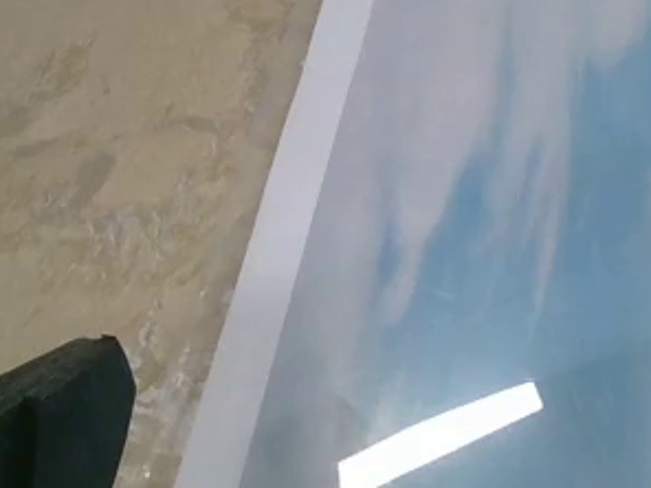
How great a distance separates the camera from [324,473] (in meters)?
0.200

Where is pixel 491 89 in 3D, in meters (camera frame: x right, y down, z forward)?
(0.042, -0.039, 0.232)

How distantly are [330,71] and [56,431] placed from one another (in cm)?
13.9

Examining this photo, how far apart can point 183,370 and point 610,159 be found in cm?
11.0

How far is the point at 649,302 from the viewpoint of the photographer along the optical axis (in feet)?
0.645

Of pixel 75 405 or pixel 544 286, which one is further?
pixel 544 286

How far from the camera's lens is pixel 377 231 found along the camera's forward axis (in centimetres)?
22.3

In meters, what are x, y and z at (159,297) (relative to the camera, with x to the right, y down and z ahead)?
(-0.038, 0.013, 0.233)

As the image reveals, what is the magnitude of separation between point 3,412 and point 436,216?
127mm

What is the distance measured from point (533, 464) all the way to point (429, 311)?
0.042 m

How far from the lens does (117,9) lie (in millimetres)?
287

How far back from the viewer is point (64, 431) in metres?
0.132

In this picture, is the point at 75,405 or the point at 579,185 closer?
the point at 75,405

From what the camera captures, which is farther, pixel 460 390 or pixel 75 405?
pixel 460 390

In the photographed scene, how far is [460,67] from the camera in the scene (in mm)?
237

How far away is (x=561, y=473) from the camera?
18.6cm

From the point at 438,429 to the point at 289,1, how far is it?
5.31 inches

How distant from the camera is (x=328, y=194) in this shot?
0.757 ft

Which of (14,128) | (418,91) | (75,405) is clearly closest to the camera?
(75,405)

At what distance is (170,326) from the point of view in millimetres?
229

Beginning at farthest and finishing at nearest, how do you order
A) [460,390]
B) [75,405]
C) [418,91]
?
1. [418,91]
2. [460,390]
3. [75,405]

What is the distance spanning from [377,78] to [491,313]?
0.234 feet

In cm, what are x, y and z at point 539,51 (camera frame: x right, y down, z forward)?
(5.4, -4.9, 23.2)
